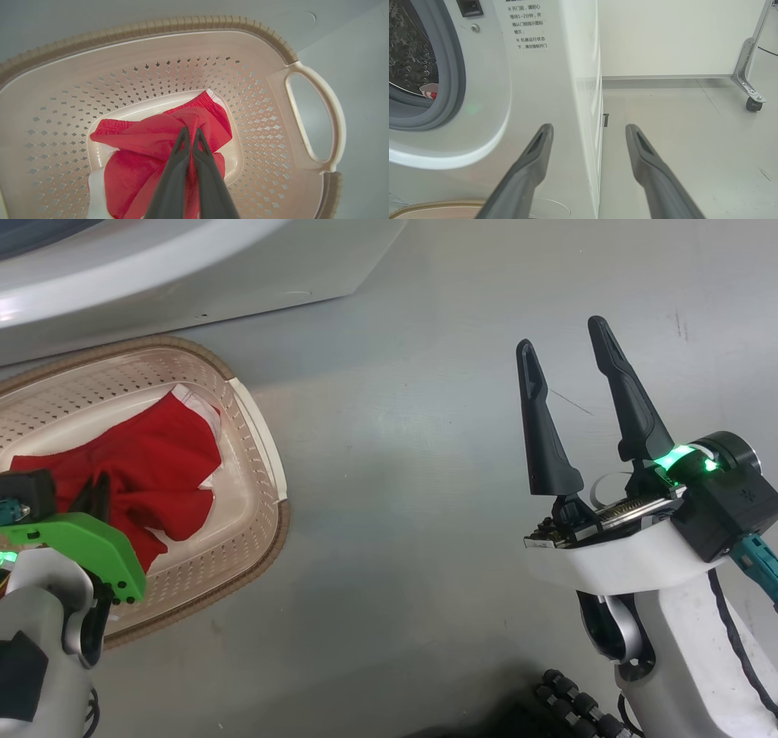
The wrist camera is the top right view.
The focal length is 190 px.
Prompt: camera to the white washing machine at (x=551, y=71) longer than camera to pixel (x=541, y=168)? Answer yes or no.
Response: yes

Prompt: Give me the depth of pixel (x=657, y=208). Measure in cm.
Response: about 6.5 centimeters

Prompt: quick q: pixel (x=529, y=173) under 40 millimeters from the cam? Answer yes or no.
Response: no

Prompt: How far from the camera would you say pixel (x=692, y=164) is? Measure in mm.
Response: about 525 millimeters

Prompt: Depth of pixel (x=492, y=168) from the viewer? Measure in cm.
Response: about 29.4 centimeters

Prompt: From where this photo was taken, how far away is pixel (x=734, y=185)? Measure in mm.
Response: about 465 millimeters

